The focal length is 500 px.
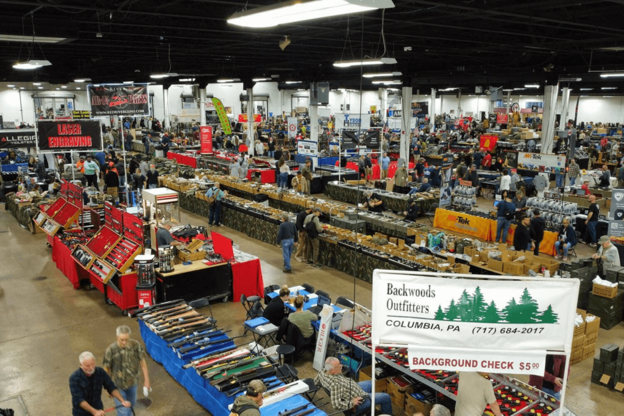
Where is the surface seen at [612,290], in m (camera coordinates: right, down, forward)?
(5.21, 1.42, 8.72)

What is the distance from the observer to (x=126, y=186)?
14984 mm

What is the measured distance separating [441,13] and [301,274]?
615cm

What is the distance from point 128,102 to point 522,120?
4191cm

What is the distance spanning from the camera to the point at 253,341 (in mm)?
7734

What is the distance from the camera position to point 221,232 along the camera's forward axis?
14.6 meters

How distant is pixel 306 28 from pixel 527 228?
22.9ft

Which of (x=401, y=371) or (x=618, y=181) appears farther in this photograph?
(x=618, y=181)

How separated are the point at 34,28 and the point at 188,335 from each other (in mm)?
6458

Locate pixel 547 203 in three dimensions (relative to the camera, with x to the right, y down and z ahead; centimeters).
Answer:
(652, -12, 1394)

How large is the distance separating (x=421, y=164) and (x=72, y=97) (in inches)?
1285

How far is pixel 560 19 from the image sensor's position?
31.9ft

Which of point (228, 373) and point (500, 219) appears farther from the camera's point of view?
point (500, 219)

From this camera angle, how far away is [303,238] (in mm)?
11836

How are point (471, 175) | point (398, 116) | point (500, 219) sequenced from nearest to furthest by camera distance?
point (500, 219), point (471, 175), point (398, 116)

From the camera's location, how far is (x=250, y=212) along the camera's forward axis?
45.8 feet

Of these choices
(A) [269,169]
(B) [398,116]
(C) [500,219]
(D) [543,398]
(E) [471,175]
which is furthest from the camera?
(B) [398,116]

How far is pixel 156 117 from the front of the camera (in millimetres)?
45062

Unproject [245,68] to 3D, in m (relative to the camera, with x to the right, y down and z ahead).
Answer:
(-3.20, -6.69, 24.12)

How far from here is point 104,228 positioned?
10.6 metres

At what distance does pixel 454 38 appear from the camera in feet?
41.2

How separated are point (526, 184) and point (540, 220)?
7314mm
